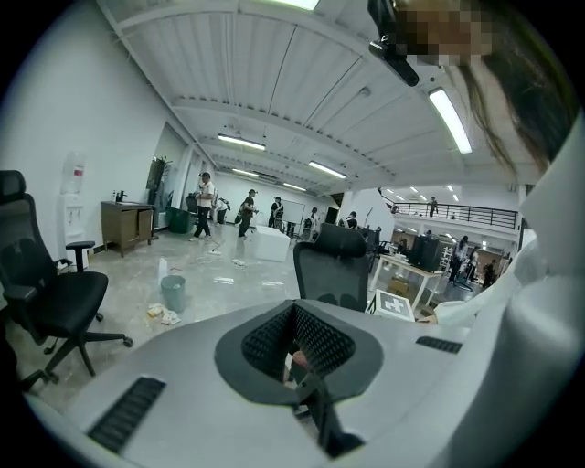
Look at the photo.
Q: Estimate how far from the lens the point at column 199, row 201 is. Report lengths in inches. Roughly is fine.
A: 117 in
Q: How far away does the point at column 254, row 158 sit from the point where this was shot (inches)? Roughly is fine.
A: 181 in
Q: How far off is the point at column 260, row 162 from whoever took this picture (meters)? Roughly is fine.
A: 4.89 m
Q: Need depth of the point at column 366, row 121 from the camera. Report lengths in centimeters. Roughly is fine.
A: 181 cm
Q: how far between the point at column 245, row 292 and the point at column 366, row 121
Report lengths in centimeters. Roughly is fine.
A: 329 cm
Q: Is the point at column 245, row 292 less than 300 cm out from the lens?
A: yes
